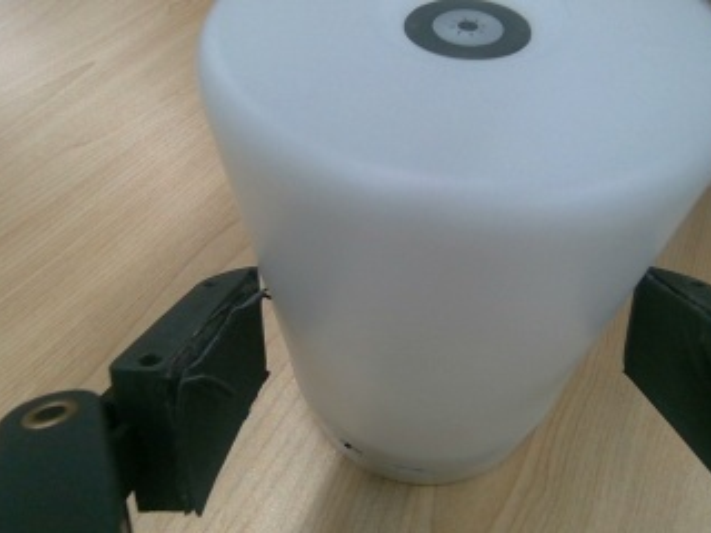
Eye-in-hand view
Compared with the surface at (643, 334), is the surface at (65, 192) closer to the camera?

No.

Need to know the nearer one: the surface at (18, 196) or the surface at (316, 389).

The surface at (316, 389).

What's the range from the camera to the surface at (507, 294)?

6.6 cm.

